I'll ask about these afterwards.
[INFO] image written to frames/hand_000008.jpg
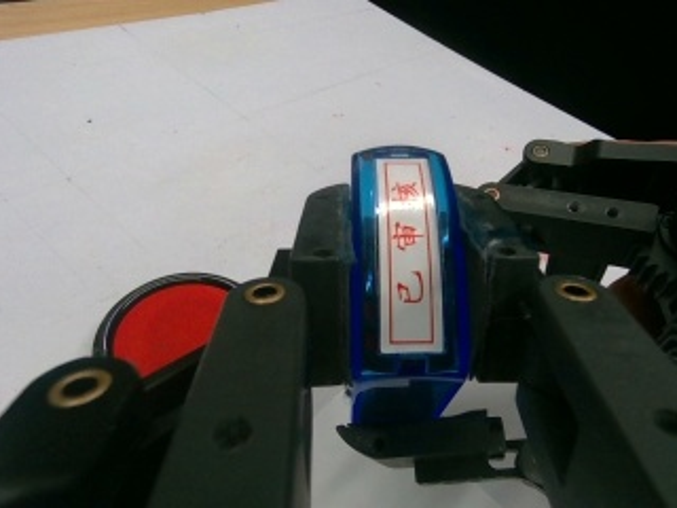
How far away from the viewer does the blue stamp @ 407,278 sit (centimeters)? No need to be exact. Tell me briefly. Around 9 cm.
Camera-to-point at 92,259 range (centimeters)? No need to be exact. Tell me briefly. Around 22 cm.
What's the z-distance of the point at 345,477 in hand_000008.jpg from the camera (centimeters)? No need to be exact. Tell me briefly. Roughly 18 cm.
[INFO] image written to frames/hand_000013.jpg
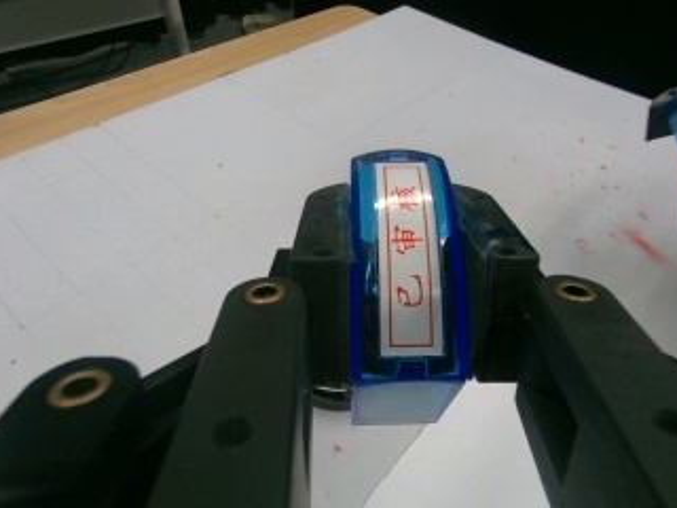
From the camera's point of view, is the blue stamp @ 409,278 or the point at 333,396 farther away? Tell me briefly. The point at 333,396, by depth.
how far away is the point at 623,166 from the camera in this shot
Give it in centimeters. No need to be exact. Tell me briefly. Roughly 36 cm.
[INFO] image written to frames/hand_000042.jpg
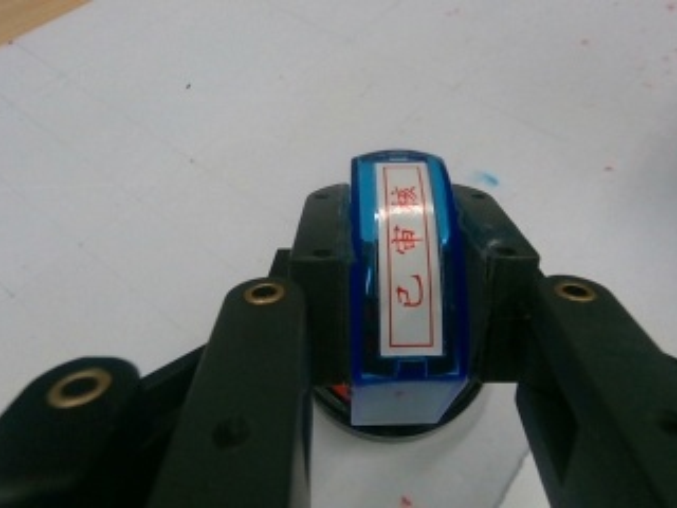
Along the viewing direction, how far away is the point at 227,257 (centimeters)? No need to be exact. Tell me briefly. Roughly 19 cm.
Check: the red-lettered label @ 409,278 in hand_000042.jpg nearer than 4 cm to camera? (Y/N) N.
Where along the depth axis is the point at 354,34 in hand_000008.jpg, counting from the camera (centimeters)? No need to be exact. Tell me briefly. 46 cm.
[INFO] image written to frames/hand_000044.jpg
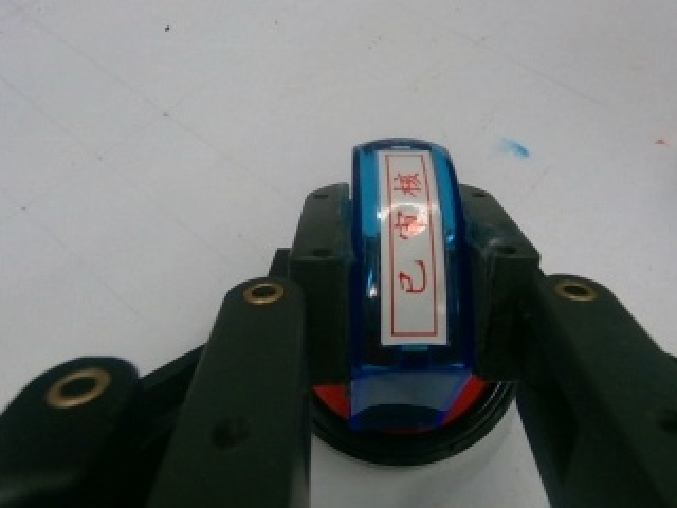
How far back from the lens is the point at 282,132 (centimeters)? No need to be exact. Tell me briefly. About 18 cm.
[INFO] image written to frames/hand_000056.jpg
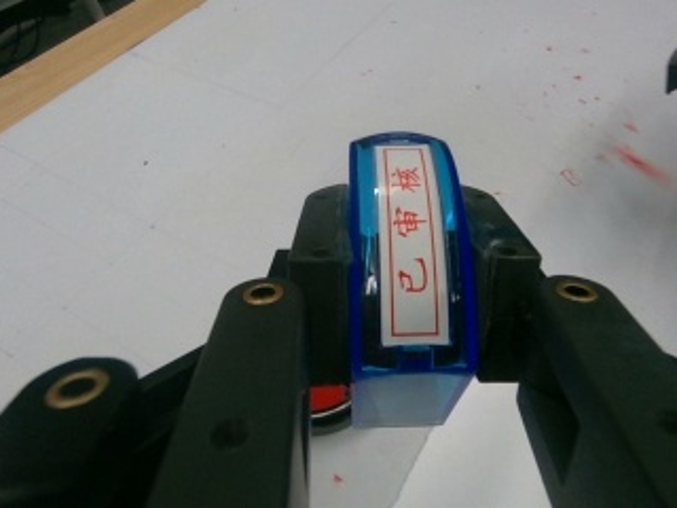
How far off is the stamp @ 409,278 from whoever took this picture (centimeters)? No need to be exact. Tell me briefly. Close to 8 cm.
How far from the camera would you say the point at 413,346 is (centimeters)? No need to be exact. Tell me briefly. I'd say 8 cm.
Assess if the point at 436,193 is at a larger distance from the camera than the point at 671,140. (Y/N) N.
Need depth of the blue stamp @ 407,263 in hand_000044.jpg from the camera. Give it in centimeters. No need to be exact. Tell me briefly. Roughly 9 cm.
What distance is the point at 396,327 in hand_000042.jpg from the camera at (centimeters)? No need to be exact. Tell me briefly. About 9 cm from the camera.
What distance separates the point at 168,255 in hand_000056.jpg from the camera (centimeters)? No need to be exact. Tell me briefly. It's roughly 25 cm from the lens.
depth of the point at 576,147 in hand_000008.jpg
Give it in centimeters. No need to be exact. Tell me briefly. Approximately 13 cm.
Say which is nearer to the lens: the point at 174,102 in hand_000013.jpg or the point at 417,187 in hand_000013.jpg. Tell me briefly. Looks like the point at 417,187 in hand_000013.jpg.
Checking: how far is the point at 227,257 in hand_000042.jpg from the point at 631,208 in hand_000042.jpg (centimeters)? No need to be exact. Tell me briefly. Roughly 18 cm.
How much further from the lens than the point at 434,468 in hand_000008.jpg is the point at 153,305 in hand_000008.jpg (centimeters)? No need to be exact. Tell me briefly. The gap is 9 cm.
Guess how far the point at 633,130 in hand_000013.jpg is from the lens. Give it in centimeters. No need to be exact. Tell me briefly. Roughly 40 cm.
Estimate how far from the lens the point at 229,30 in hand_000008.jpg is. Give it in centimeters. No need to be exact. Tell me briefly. It's about 41 cm away.
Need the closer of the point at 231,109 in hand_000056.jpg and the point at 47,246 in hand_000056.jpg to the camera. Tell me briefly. The point at 47,246 in hand_000056.jpg, it seems.
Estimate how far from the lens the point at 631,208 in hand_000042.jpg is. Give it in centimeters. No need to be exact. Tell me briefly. I'd estimate 20 cm.
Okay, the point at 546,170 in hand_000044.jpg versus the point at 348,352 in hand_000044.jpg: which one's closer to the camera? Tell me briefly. The point at 348,352 in hand_000044.jpg is the nearer one.
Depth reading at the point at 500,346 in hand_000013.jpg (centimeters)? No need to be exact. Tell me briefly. Roughly 9 cm.
